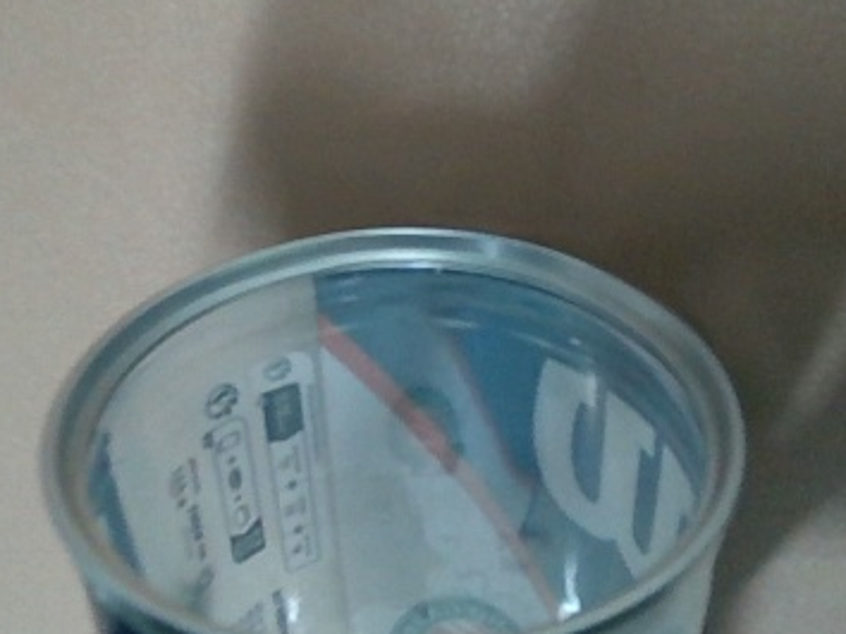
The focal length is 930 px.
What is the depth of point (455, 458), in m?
0.15
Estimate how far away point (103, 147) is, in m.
0.14
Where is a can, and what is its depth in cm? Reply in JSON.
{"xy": [393, 489], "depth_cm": 14.9}
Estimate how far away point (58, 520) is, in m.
0.09
